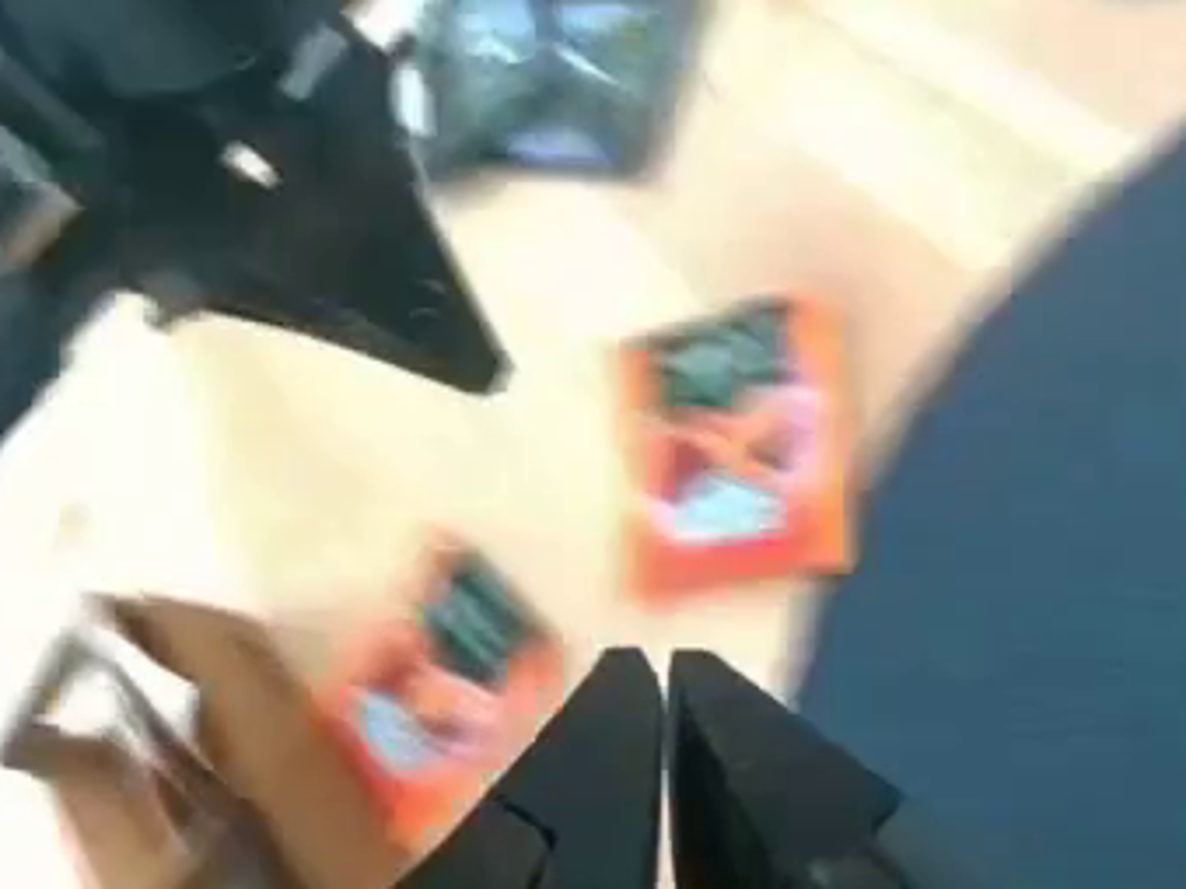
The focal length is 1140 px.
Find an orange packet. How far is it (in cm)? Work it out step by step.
Location: (739, 407)
Endpoints: (733, 311), (744, 580)
Size in the image = sqrt((744 - 733)^2 + (580 - 311)^2) = 269 px
Physical size: about 7.6 cm
Distance = focal length * physical size / size in the image = 1140 * 7.6 / 269 = 32.2 cm
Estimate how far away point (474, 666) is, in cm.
33.8
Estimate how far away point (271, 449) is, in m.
0.425
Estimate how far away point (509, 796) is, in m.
0.074
